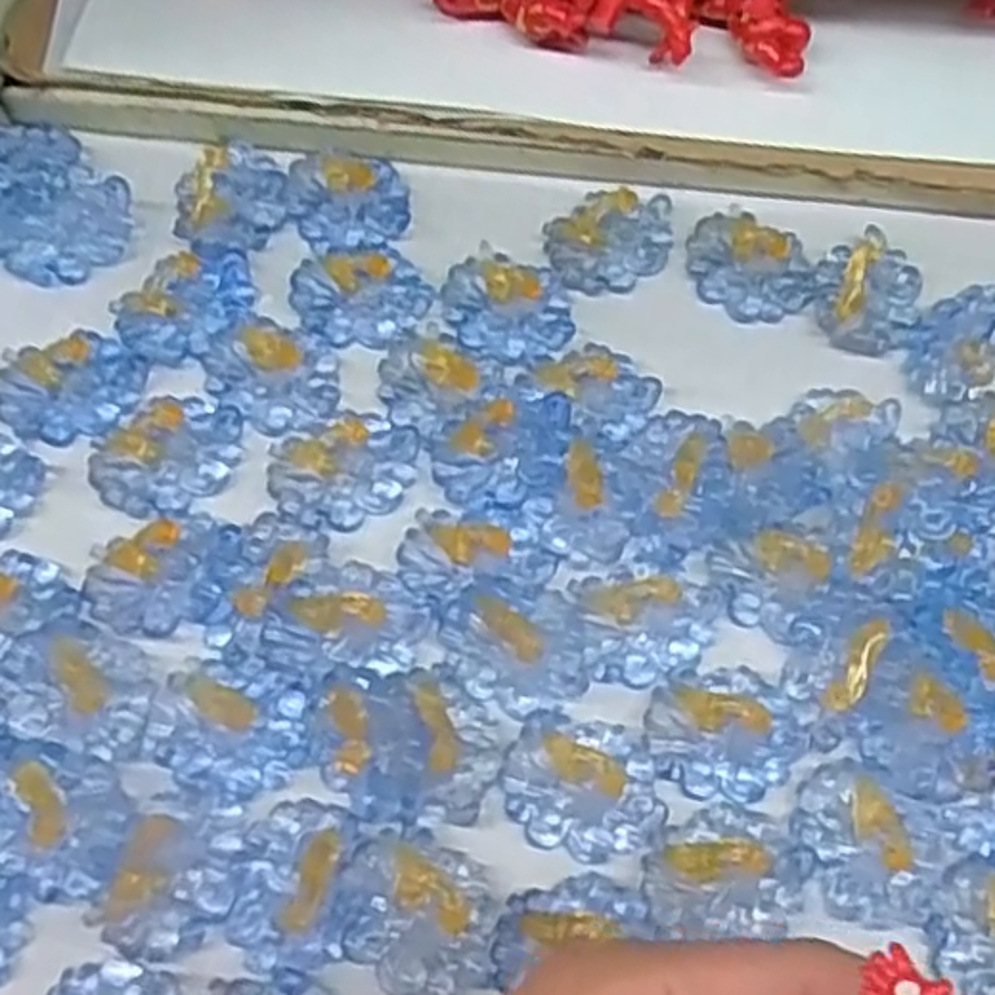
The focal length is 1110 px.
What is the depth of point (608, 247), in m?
0.306
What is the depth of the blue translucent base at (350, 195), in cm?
31.3
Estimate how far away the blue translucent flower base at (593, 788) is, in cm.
25.3
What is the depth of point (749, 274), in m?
0.306
